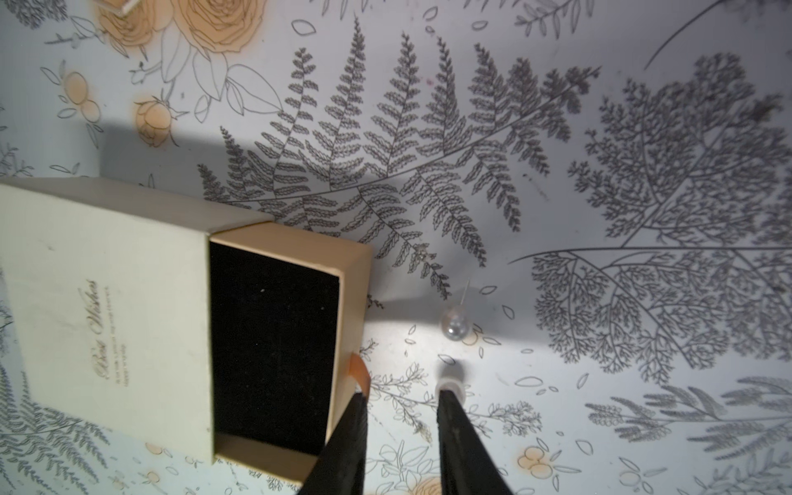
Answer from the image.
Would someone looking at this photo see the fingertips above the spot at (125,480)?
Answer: yes
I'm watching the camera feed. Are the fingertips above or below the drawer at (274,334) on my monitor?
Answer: below
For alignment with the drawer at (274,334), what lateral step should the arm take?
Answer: 4.7 cm to the left
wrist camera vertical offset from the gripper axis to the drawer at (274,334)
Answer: 1.7 cm up
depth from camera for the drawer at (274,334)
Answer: 10.2 cm
